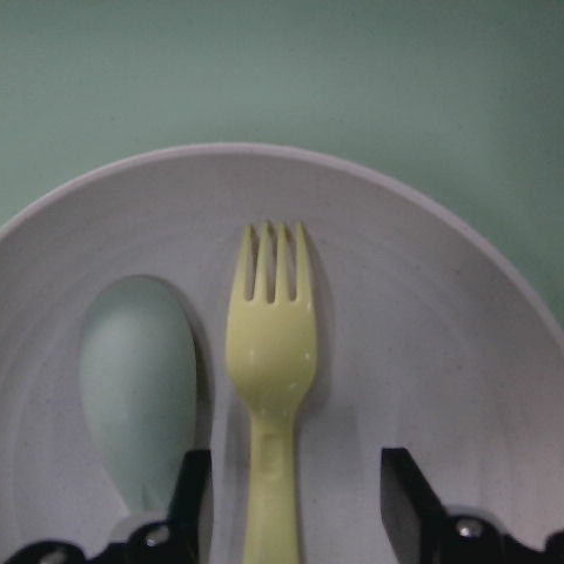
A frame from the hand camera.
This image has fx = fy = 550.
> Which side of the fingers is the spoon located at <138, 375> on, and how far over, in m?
left: 0.045 meters
